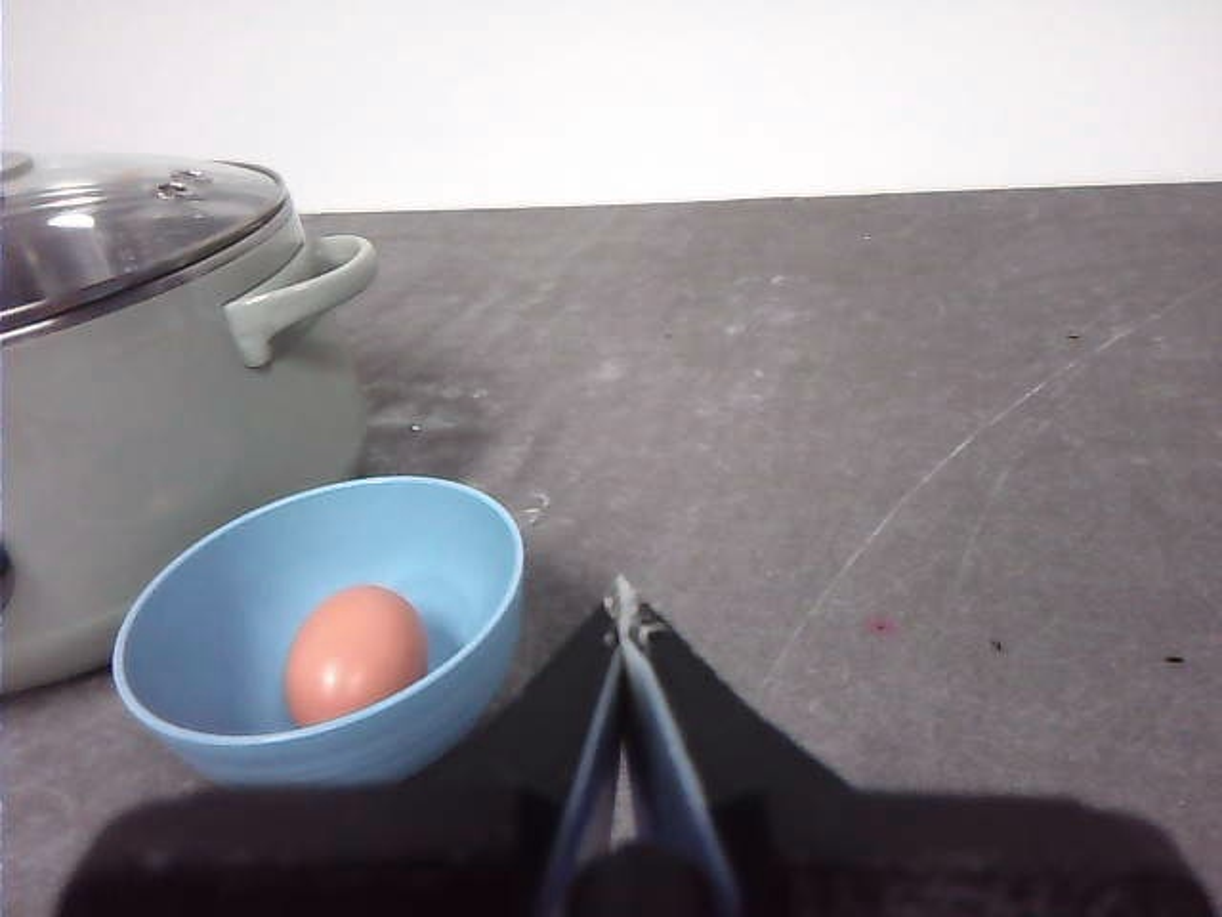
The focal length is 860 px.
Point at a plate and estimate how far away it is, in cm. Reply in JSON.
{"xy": [480, 575], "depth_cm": 30.2}
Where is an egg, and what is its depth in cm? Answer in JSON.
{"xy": [354, 652], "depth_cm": 26.5}
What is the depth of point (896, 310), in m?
0.523
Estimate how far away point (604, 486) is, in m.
0.396
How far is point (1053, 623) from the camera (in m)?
0.292
